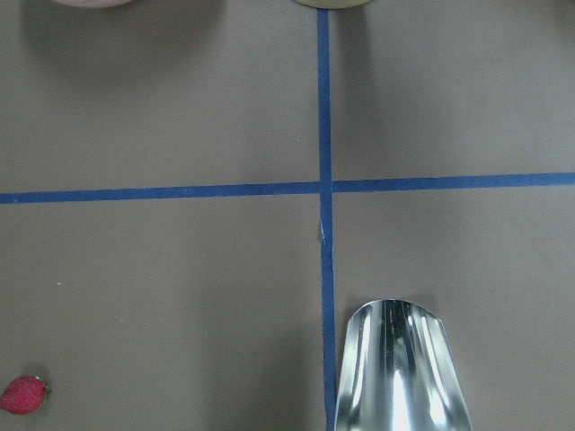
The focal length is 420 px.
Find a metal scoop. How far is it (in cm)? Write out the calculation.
Pixel: (398, 381)
Opposite edges: (342, 365), (453, 365)
Apparent span = 453 − 342 = 111 px
Real span ≈ 8.2 cm
Depth = focal length × real span / apparent span = 420 × 8.2 / 111 = 31.0 cm
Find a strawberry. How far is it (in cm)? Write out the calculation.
Pixel: (27, 392)
Opposite edges: (8, 385), (39, 406)
Apparent span = √((39 − 8)² + (406 − 385)²) = 37 px
Real span ≈ 3.1 cm
Depth = focal length × real span / apparent span = 420 × 3.1 / 37 = 35.2 cm
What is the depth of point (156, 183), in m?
0.37
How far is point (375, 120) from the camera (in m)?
0.35
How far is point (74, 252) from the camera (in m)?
0.38
